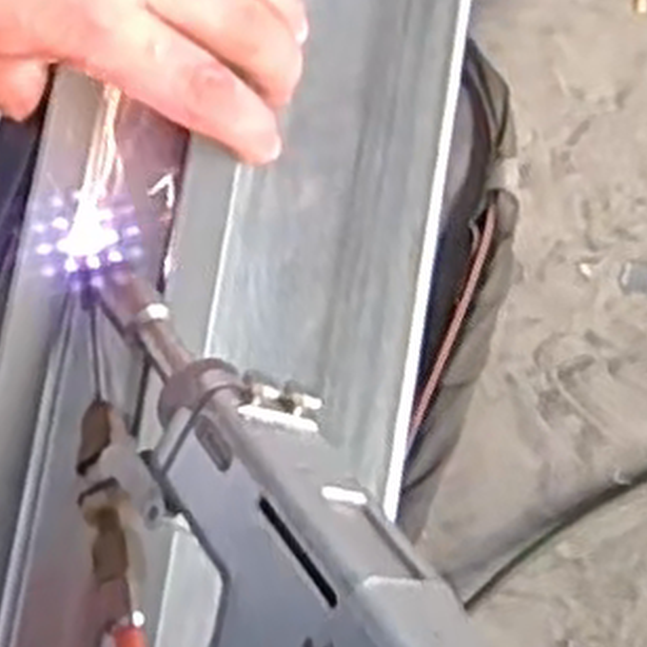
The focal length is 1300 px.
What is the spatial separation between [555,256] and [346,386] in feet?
2.91

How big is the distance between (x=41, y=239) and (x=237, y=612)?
0.580 ft

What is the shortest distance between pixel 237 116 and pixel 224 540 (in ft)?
0.52

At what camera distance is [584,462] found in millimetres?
1327

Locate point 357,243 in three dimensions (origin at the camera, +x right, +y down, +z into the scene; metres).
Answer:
(0.014, -0.033, 0.525)

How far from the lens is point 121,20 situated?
408mm

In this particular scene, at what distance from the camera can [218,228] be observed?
0.46 meters

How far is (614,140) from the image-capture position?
4.563 feet

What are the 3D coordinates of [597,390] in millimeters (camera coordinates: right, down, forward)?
(286, 70, 1344)

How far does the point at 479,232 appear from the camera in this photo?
1.34m

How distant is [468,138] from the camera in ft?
4.42

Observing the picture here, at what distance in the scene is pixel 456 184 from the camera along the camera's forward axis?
1.35 metres

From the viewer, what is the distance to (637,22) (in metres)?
1.40

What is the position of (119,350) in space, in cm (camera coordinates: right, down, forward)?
(-7.0, 0.9, 45.0)

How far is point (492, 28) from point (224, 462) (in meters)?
1.14

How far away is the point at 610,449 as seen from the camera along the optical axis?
132.9 cm
